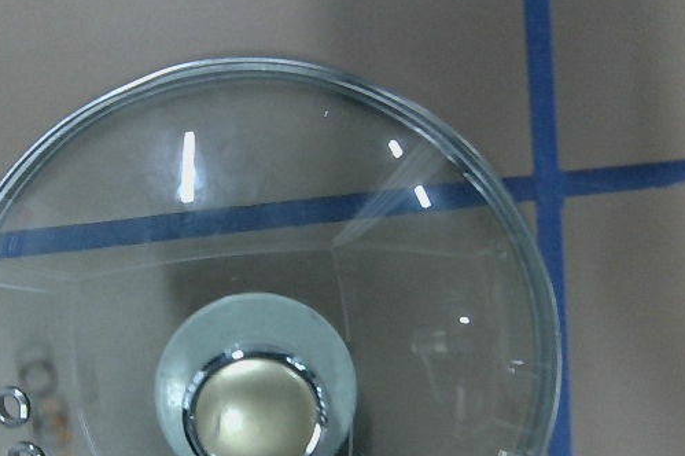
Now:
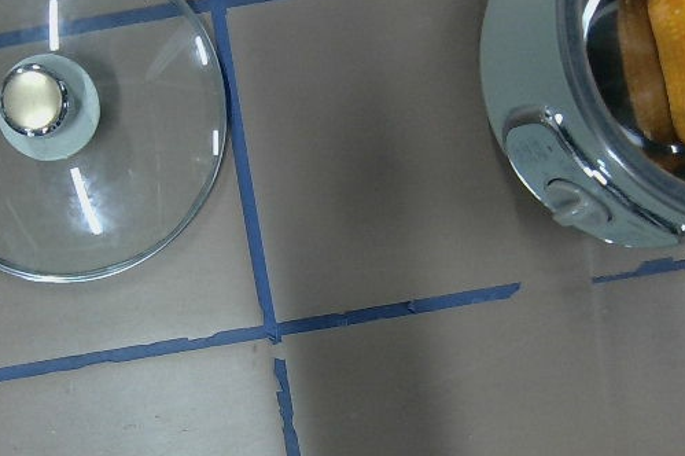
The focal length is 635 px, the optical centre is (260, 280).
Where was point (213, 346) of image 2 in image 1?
out of view
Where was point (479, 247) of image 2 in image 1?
out of view
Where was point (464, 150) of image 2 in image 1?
out of view
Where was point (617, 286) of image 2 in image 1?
out of view
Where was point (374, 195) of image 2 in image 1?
out of view
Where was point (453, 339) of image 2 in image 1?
out of view
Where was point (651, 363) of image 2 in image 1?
out of view
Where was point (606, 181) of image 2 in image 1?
out of view
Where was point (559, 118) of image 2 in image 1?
out of view
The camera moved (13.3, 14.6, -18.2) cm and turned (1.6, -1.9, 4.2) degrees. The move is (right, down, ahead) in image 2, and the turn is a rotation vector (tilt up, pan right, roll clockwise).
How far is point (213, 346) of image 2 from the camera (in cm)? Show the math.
Same point in image 1: out of view, so can't triangulate
Depth by eye ≈ 47.4 cm
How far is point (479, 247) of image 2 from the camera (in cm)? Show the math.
Same point in image 1: out of view, so can't triangulate
Depth by eye ≈ 46.3 cm
